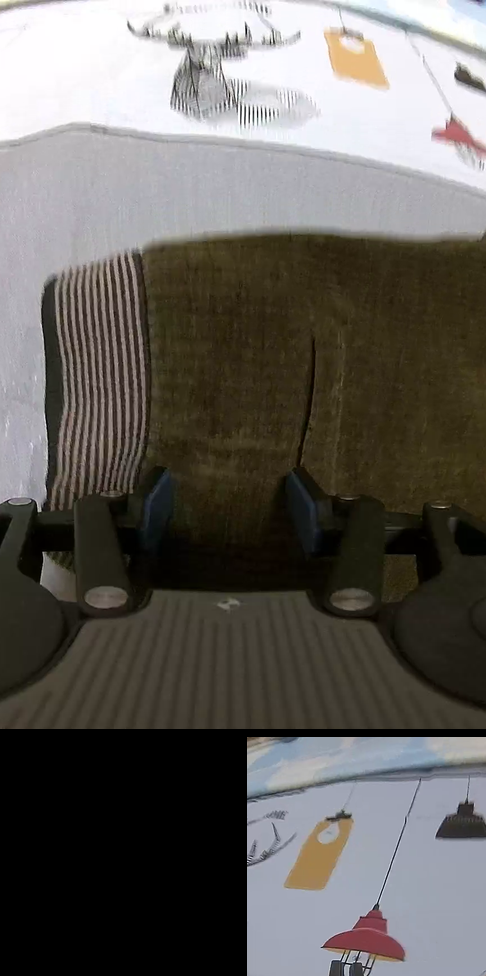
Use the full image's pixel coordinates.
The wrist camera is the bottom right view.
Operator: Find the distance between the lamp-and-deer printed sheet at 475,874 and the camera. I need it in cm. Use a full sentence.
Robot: Along the camera's viewing axis, the lamp-and-deer printed sheet at 475,874 is 28.1 cm out.
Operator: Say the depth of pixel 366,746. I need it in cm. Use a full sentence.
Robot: In this image, the depth of pixel 366,746 is roughly 54.2 cm.
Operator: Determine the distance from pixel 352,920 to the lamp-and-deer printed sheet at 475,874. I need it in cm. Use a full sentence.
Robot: Going straight from pixel 352,920 to the lamp-and-deer printed sheet at 475,874 covers 12.3 cm.
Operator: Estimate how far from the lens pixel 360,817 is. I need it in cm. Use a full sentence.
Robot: Pixel 360,817 has a depth from the camera of 40.2 cm.
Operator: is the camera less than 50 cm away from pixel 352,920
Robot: Yes
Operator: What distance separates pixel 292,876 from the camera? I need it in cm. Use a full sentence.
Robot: The camera is separated from pixel 292,876 by 36.9 cm.
